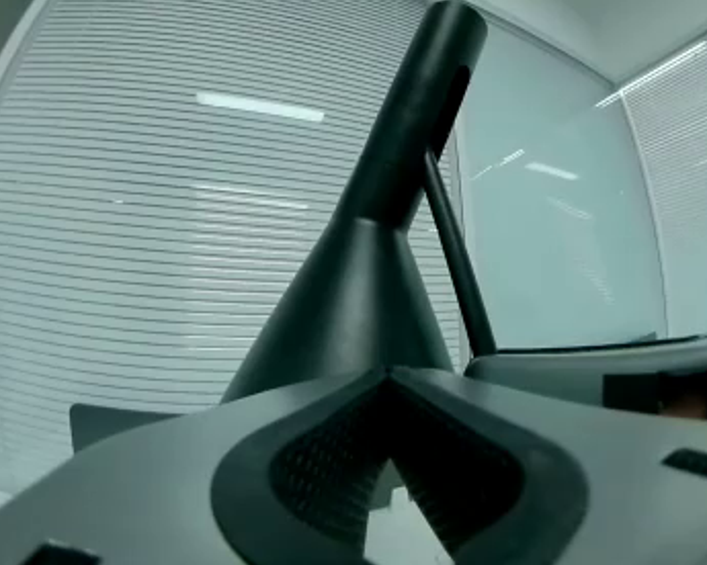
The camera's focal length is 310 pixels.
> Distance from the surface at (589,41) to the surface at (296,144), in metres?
1.797
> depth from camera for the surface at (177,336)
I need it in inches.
22.1
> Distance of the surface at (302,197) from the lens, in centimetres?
64.6
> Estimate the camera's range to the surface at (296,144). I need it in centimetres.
64.5
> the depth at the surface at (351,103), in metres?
0.690
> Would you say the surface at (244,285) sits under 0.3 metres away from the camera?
no
